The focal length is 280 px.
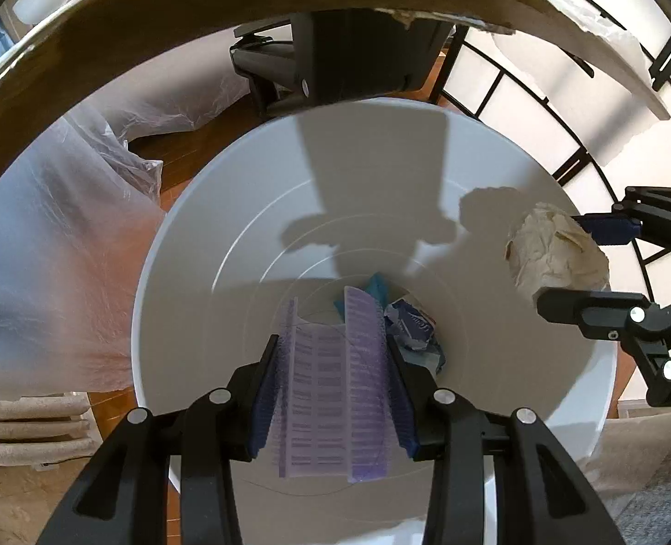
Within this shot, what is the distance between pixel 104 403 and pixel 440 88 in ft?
5.81

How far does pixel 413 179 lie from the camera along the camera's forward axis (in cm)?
15.5

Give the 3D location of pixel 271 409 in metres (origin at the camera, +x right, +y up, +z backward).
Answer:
(-0.021, -0.045, -0.084)

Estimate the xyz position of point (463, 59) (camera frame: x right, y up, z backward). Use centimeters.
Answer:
(53.2, 88.2, -83.1)

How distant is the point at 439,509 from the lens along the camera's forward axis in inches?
1.57

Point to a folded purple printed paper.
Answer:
(328, 391)

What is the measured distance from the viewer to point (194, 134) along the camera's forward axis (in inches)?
33.57

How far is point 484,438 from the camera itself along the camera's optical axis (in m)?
0.06

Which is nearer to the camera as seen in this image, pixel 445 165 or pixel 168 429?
pixel 168 429

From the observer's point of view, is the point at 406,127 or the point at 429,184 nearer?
the point at 406,127

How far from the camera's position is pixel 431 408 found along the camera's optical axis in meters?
0.07

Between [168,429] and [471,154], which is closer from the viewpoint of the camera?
[168,429]

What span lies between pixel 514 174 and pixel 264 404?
0.17 metres

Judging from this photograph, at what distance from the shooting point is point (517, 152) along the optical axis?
122 millimetres

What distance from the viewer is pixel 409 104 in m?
0.12

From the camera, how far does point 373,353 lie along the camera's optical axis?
9.6 centimetres

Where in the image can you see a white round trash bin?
(222, 235)

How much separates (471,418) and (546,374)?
132mm

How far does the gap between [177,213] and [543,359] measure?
229mm
